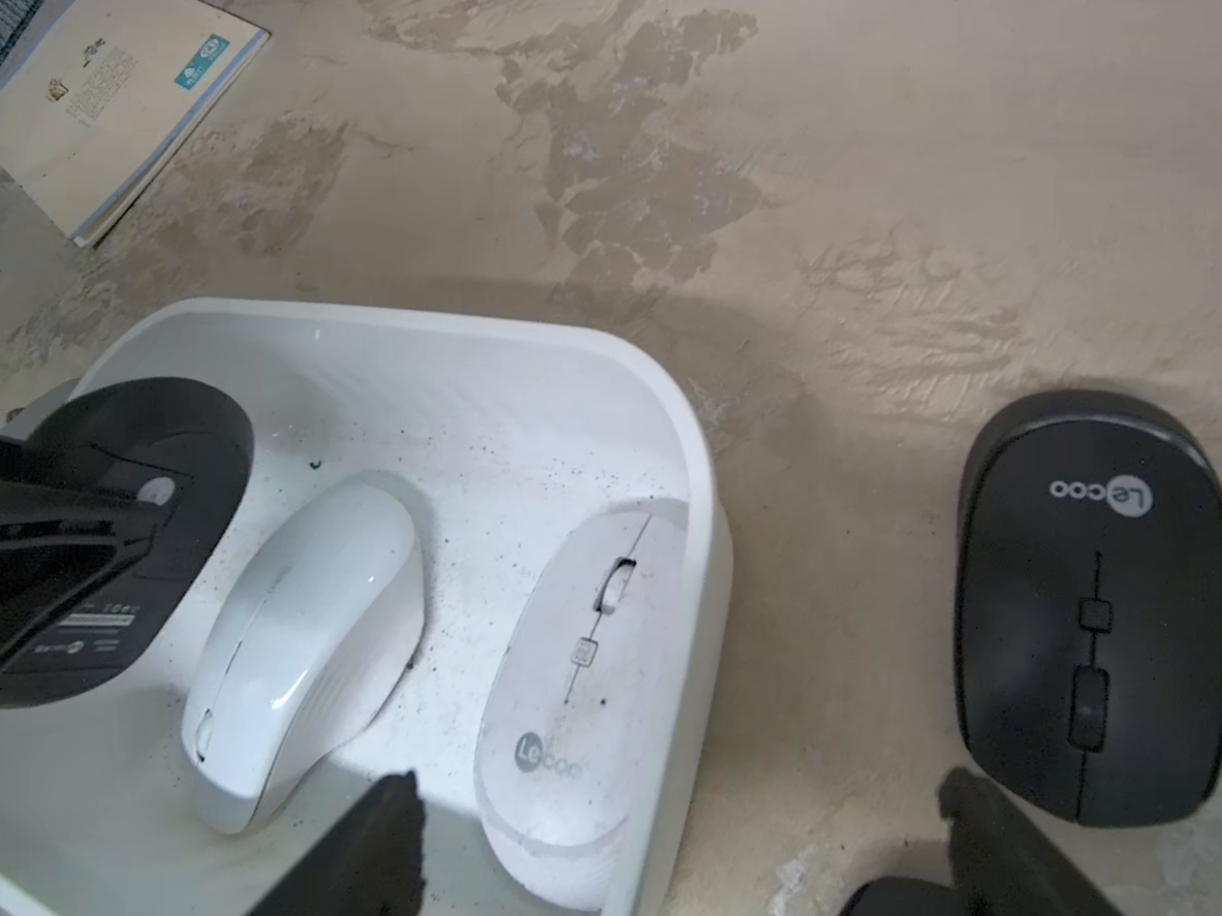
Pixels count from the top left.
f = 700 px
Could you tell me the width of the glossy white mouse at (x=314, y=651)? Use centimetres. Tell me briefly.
It measures about 6.2cm.
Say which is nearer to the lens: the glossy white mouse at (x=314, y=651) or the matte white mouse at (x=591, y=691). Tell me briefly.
The matte white mouse is closest.
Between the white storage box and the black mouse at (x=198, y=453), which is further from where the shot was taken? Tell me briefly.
The black mouse lies farther out.
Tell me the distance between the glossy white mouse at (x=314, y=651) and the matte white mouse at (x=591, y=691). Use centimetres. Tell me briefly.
Estimated: 10.2cm.
